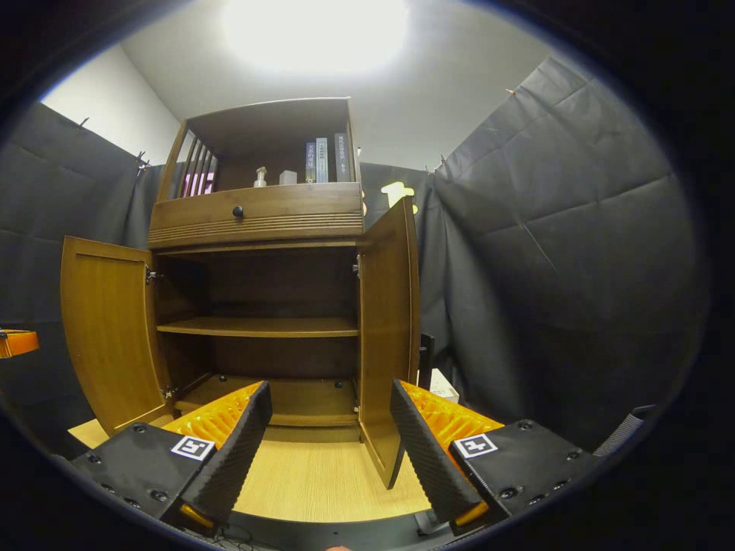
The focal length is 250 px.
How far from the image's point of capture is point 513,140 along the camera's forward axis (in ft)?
2.354

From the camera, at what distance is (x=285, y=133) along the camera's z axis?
0.754 m

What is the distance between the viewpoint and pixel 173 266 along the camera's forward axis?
1.827ft

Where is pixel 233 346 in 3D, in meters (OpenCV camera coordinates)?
(-0.500, 0.306, 0.791)

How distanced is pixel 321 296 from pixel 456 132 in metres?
1.850

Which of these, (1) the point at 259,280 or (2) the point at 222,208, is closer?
(2) the point at 222,208

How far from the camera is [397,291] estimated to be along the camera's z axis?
0.302 m

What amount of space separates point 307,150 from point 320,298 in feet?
1.918

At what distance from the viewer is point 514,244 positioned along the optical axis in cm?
80.6

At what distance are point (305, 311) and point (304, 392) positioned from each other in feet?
1.044

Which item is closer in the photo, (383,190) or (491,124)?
(491,124)

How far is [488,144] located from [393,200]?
698mm

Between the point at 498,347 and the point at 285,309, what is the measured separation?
0.887 m

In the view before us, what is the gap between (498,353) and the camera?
0.903m

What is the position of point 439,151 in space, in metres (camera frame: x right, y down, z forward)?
(0.575, -1.043, 1.572)

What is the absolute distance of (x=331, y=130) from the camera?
2.519 ft

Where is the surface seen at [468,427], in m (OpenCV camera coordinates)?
(0.048, 0.075, 0.084)

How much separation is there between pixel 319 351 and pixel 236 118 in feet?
3.372

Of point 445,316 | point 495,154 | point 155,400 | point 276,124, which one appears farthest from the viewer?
point 445,316

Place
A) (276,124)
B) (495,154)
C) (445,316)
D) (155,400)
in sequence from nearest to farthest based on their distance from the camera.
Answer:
(155,400), (276,124), (495,154), (445,316)

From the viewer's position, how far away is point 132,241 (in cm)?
84.4

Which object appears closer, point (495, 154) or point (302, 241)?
point (302, 241)

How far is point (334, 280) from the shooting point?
848 millimetres
